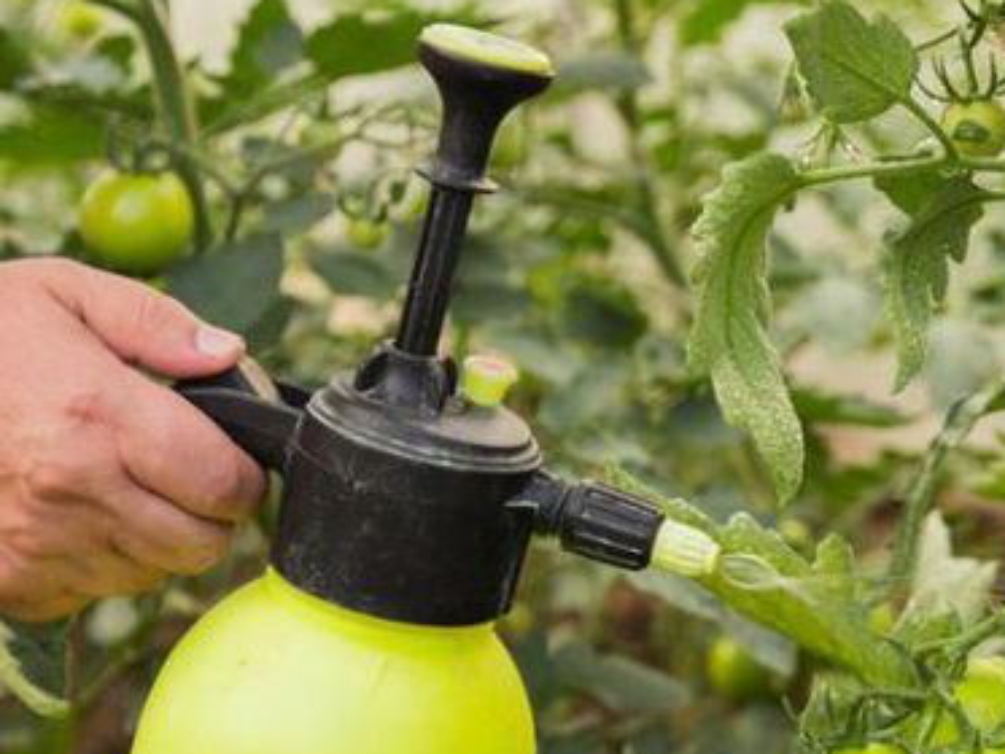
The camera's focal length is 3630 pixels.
Tell me how long the green leaf at (744, 311) is, end to end. Answer in cm. No need to be exact. Answer in a sentence.
The actual length of the green leaf at (744, 311) is close to 10 cm.
Between the green leaf at (744, 311) and the black sprayer head at (432, 418), what's the distance, in cm? No need to be exact. Answer in a sentence.
In the real scene, the green leaf at (744, 311) and the black sprayer head at (432, 418) are separated by 13 cm, point to point.
Need depth of the black sprayer head from the camera. Answer in cm. No need to be exact. Answer in a sentence.
From the look of it, the black sprayer head is 103 cm from the camera.
What's the camera depth reading for the green leaf at (744, 311), in cm? No need to be exact. Answer in a sentence.
From the lens, the green leaf at (744, 311) is about 112 cm away.
